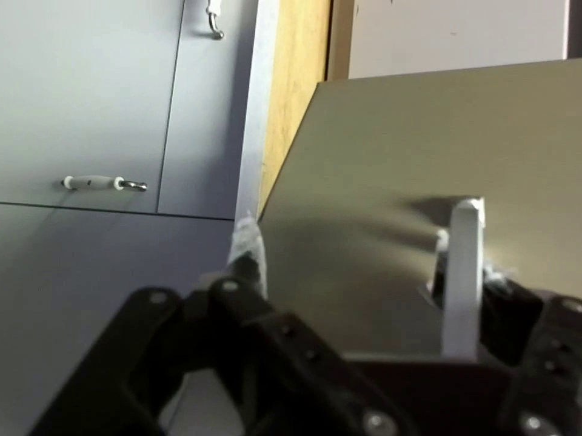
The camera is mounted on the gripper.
How far into the scene is the spot at pixel x=484, y=409, counting from the camera?
a) 3 in b) 5 in
-> a
How far into the scene is the spot at pixel x=471, y=276, counting from the camera?
a) 3 in b) 6 in
-> b
How far into the scene is the spot at pixel x=145, y=262, counting from the camera?
a) 38 in b) 22 in
-> b
How far into the scene is the spot at pixel x=376, y=377, counting from the camera?
a) 4 in b) 6 in c) 2 in d) 11 in
-> a
How far into the scene is the spot at pixel x=70, y=273, counting from the camera?
a) 44 in b) 82 in c) 153 in d) 23 in
-> d
How far into the scene is the spot at pixel x=161, y=88, counting from the camera?
a) 12 in b) 23 in c) 47 in
-> b
Give me the depth of the spot at pixel x=26, y=245.
a) 25 in b) 14 in
-> a
